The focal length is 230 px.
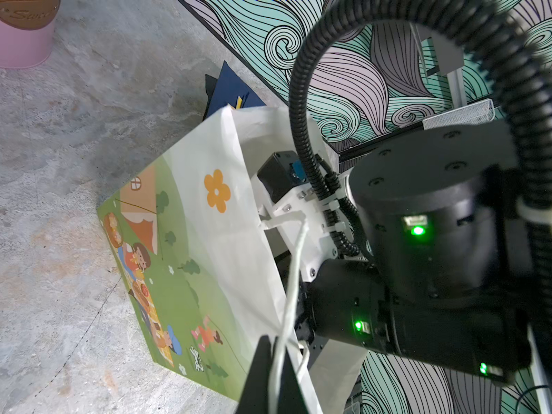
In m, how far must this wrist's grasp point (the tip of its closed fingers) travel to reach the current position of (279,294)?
0.038

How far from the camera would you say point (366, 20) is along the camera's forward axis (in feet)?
0.260

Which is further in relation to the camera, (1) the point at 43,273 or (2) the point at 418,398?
(2) the point at 418,398

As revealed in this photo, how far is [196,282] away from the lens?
17.3 cm

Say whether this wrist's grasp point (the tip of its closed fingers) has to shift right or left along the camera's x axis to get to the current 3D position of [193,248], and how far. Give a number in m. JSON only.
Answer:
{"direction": "left", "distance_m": 0.055}

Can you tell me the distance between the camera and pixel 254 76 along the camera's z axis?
0.605m

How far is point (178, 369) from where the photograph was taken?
0.246 meters

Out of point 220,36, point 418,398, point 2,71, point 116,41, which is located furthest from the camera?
point 418,398

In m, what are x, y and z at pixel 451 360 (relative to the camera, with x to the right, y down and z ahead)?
(0.089, 0.073, 0.119)

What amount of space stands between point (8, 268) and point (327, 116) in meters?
0.808

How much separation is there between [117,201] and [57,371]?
0.184 m

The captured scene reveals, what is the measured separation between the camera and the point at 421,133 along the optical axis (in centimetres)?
12.1

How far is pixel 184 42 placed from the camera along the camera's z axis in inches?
17.83

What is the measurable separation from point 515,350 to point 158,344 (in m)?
0.313

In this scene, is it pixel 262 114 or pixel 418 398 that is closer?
pixel 262 114

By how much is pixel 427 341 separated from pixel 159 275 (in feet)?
0.700

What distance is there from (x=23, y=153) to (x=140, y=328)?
23.7cm

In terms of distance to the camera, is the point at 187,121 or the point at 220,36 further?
the point at 220,36

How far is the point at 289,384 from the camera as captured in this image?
0.217ft

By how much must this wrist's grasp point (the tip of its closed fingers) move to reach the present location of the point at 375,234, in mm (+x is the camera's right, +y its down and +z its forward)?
(49, -42, 14)

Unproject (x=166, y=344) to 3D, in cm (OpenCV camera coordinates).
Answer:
(-12.3, 14.5, 25.4)

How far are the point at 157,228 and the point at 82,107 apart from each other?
0.779ft

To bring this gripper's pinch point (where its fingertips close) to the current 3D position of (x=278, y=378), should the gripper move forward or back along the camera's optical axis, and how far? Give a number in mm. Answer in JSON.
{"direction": "back", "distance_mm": 24}

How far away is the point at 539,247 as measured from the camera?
0.247 feet

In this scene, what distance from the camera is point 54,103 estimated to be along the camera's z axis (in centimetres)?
28.0

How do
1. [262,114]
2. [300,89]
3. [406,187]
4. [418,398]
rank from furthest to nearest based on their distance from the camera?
[418,398] > [262,114] > [300,89] > [406,187]

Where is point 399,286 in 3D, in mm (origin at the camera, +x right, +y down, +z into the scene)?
(60, 36, 114)
